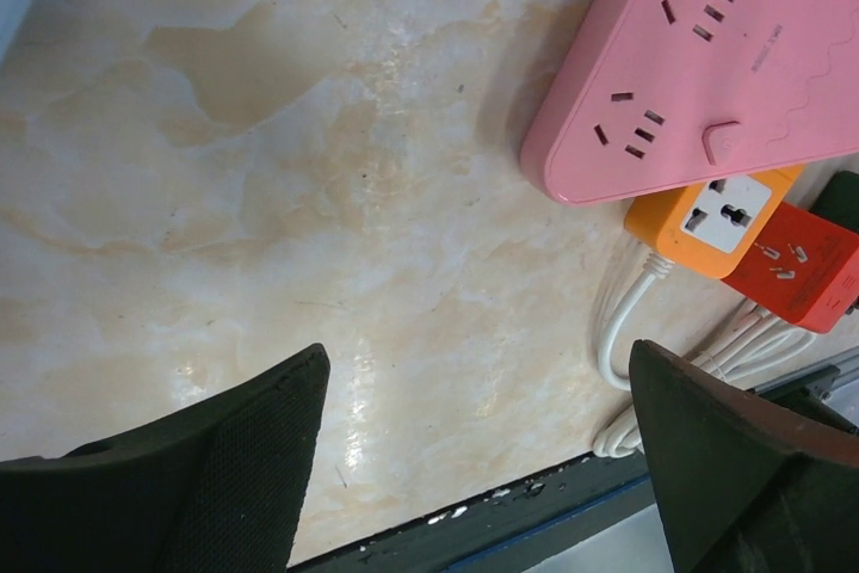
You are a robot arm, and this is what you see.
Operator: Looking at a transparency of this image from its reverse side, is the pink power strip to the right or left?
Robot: left
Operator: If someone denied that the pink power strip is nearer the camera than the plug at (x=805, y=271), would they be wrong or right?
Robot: wrong
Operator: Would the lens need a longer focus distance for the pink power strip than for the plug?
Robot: no
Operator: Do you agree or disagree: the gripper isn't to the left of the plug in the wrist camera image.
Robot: disagree
